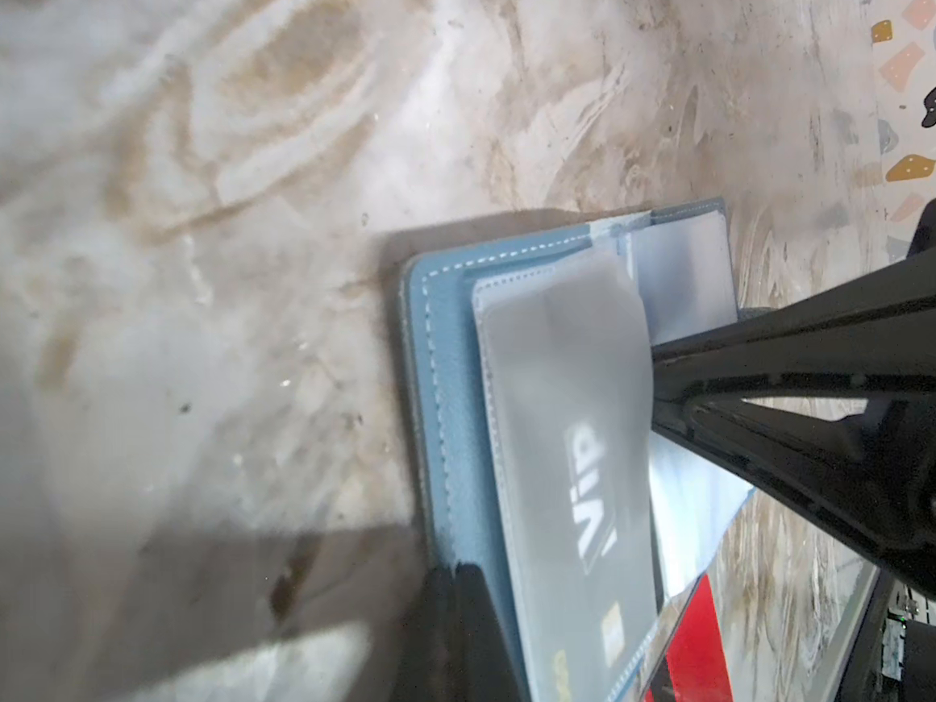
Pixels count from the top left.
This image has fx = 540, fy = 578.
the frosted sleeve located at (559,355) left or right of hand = right
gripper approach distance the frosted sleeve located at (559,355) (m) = 0.03
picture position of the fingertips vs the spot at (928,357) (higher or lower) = lower
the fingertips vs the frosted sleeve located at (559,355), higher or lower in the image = lower
